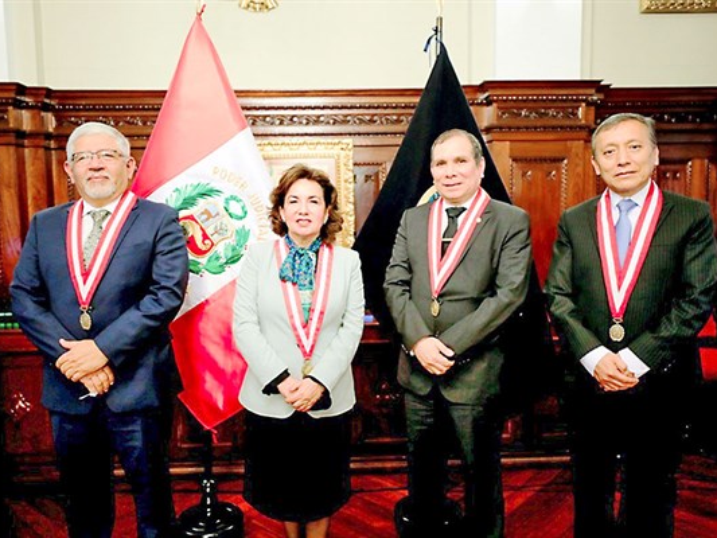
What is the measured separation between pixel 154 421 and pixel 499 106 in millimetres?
2579

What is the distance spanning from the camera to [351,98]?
3575 mm

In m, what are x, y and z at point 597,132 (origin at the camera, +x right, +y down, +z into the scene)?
(0.80, -0.46, 1.90)

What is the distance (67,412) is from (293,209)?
103 cm

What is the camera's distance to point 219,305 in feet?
7.65

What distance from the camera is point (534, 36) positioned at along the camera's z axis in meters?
3.42

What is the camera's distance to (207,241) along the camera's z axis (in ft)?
7.67

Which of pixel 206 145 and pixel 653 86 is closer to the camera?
pixel 206 145

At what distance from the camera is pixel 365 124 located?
364 cm

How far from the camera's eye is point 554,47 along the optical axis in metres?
3.42

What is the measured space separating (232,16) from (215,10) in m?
0.11

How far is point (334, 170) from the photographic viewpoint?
362 cm

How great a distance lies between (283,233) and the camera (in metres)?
2.04

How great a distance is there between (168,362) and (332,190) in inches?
34.0

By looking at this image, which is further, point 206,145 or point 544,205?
point 544,205

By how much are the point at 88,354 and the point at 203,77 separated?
1.26 meters

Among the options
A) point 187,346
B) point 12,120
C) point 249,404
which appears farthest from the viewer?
point 12,120

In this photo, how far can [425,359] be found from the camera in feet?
6.28

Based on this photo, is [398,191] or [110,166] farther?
[398,191]

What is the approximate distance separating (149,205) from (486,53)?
2445mm

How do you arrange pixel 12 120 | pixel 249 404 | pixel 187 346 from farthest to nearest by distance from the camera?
pixel 12 120 > pixel 187 346 > pixel 249 404

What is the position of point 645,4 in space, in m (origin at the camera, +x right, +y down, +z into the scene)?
(1.88, -1.74, 3.72)

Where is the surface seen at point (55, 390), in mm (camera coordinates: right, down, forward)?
(-1029, 414, 1942)
